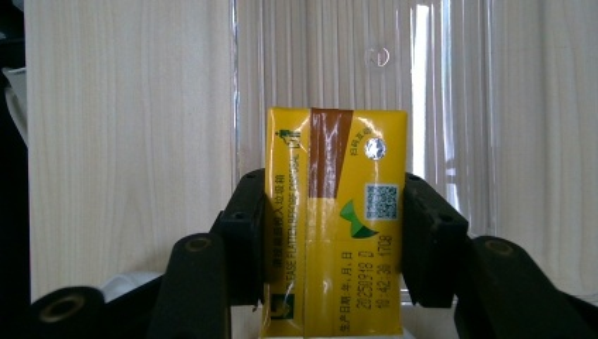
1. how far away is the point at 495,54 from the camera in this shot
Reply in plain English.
Maybe 0.201 m.
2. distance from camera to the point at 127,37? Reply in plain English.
Estimated at 0.205 m.
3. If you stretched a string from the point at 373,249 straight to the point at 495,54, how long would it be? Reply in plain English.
That's roughly 0.195 m.
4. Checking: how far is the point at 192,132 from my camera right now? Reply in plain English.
That's 0.204 m.
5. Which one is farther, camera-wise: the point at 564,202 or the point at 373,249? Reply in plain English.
The point at 564,202, I'd say.
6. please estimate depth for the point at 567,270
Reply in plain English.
Somewhere near 0.201 m.
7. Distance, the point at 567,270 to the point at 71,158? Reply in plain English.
About 0.338 m, straight-line.
